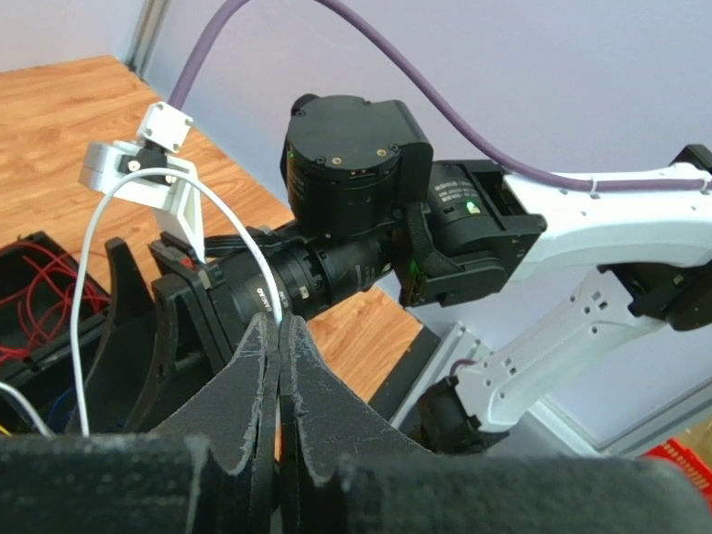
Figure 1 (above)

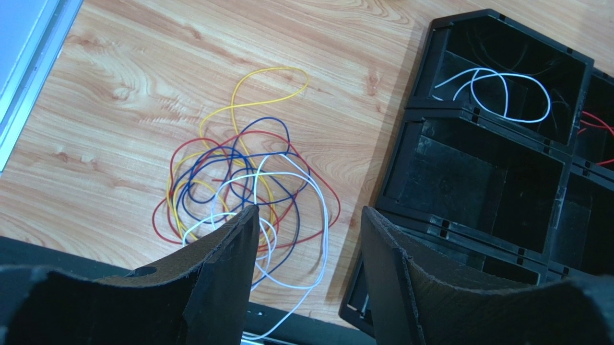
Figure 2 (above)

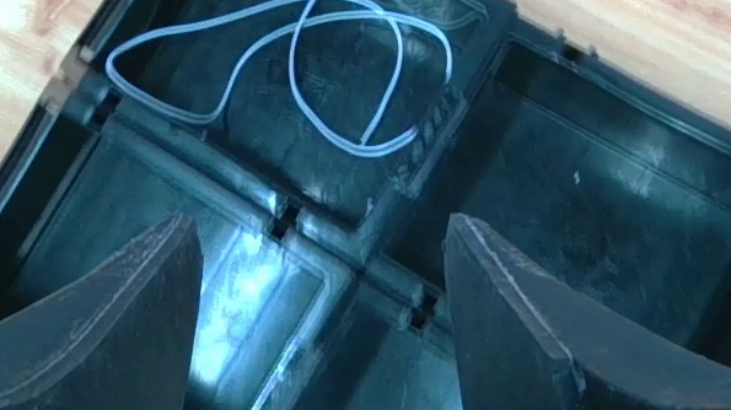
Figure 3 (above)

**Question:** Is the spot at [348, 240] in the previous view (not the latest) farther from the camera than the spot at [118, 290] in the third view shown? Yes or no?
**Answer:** Yes

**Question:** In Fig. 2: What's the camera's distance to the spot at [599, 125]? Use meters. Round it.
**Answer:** Approximately 0.44 m

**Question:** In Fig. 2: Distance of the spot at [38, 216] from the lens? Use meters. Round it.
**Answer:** Approximately 0.30 m

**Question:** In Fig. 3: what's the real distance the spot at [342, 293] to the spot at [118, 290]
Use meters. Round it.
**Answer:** Approximately 0.20 m

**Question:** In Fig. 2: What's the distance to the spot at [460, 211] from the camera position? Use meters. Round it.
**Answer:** Approximately 0.39 m

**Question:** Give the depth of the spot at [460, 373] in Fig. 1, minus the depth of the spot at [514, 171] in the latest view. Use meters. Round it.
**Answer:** 0.25 m

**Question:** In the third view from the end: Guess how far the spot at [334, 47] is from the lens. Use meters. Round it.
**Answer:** Approximately 0.88 m

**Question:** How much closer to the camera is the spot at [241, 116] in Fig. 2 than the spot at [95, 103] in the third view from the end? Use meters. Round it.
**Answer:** 0.53 m

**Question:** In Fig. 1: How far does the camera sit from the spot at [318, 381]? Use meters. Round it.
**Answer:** Approximately 0.10 m

